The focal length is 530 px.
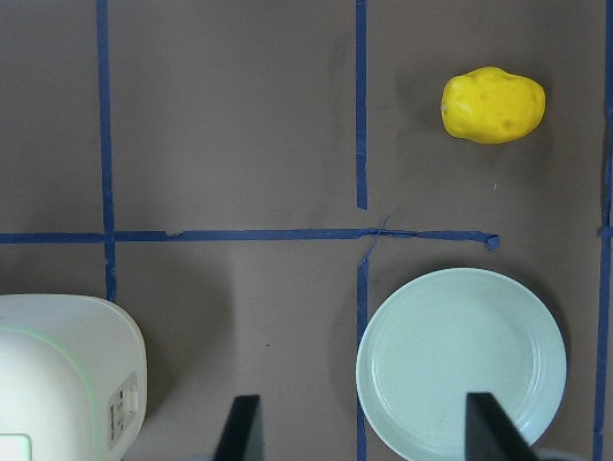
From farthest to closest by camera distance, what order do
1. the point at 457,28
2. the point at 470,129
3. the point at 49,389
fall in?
the point at 457,28 > the point at 470,129 > the point at 49,389

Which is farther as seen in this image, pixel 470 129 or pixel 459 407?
pixel 459 407

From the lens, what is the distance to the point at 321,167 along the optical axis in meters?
0.510

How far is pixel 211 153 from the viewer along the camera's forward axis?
20.17 inches

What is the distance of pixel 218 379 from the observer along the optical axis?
1.749ft

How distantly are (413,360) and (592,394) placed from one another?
0.610 feet

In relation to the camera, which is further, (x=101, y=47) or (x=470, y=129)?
(x=101, y=47)

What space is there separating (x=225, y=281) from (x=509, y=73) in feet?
1.109

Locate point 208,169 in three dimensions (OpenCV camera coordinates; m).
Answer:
(-0.094, -0.059, 0.514)

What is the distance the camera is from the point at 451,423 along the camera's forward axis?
1.715 ft

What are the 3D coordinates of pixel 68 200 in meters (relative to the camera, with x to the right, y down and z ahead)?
(-0.229, -0.029, 0.520)

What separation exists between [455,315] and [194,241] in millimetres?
264

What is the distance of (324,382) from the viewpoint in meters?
0.530

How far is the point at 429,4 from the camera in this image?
0.492m

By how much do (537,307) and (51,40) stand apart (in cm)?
52.7

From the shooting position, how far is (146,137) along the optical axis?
0.512m

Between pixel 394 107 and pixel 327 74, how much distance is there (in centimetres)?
7.1

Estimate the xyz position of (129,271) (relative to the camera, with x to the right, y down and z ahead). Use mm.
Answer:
(-173, 40, 526)

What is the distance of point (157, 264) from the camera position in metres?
0.524

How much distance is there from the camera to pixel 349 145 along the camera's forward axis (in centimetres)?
50.8

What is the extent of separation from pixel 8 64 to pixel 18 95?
0.030m

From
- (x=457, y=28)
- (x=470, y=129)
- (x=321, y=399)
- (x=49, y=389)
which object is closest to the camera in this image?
(x=49, y=389)

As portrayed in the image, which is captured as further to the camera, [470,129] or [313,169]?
[313,169]
